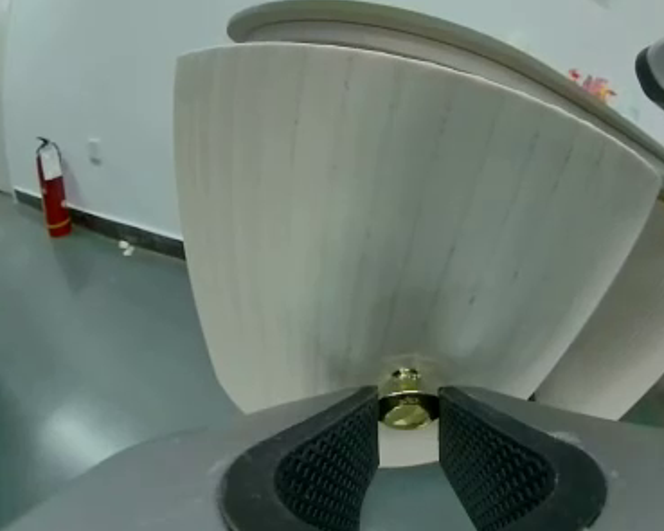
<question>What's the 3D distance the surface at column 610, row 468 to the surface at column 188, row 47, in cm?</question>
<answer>117.0 centimetres</answer>
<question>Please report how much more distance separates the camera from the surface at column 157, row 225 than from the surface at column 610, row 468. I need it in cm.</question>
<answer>108.8 centimetres</answer>
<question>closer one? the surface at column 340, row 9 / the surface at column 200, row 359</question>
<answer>the surface at column 340, row 9</answer>
